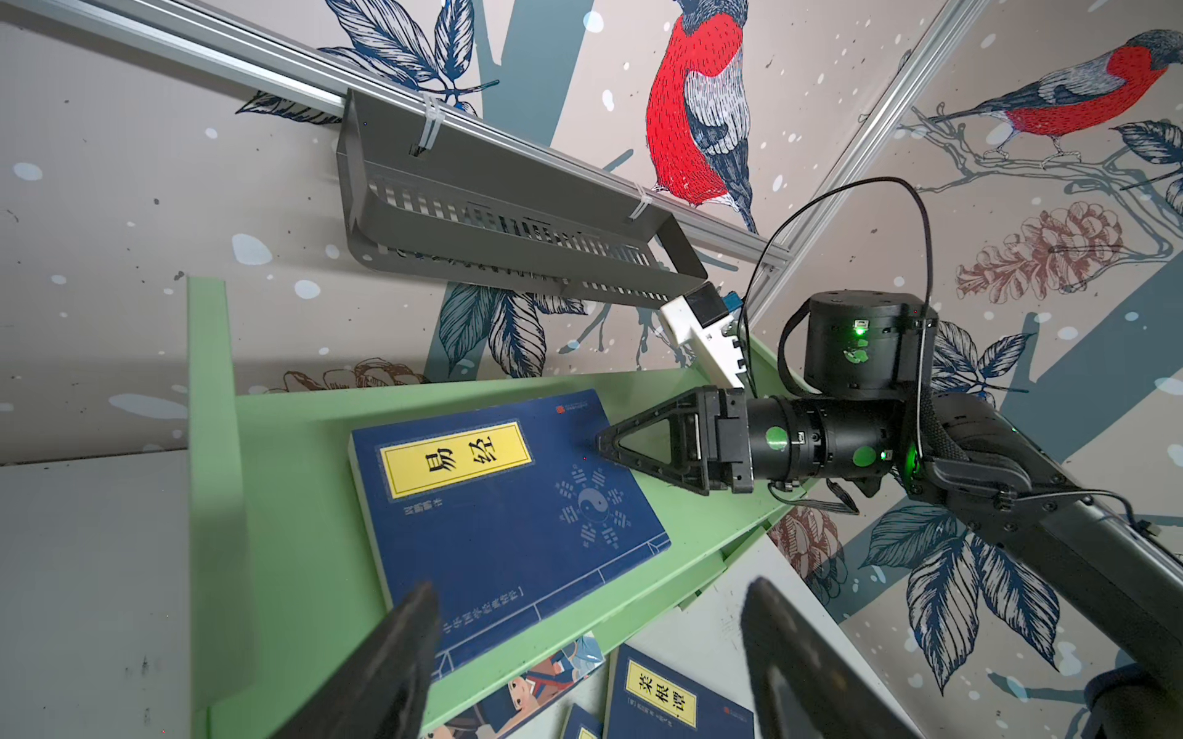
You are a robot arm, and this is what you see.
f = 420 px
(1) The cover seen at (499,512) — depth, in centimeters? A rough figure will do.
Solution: Approx. 25 cm
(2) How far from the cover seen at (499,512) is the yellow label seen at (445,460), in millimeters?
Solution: Approx. 45 mm
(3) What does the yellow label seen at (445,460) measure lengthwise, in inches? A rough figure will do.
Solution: Approx. 3 in
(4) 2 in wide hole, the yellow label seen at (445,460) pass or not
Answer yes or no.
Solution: Yes
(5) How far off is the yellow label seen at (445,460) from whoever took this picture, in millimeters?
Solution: Approx. 257 mm
